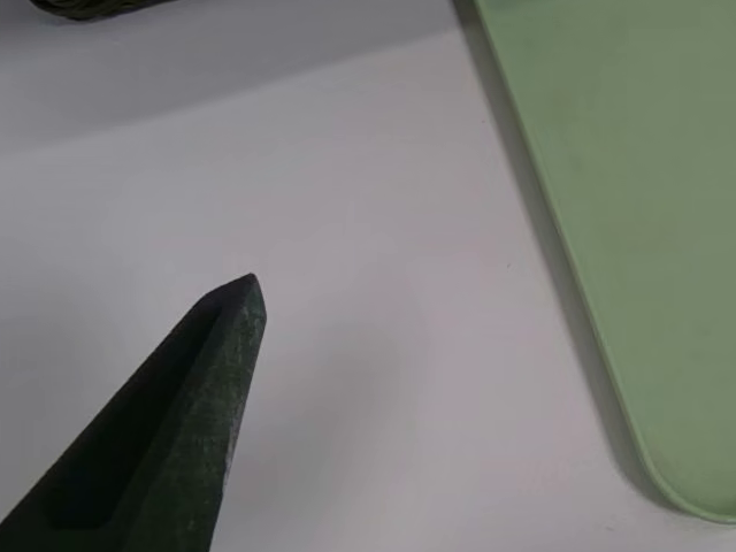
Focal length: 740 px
In camera coordinates, point (477,128) has a depth of 31cm.
Measured from the camera, point (70,251) is 31cm away.
The photo places point (303,511) at a depth of 27cm.
The scene depth at point (438,320) is 29cm.
The distance from the camera to point (602,404) is 27cm.
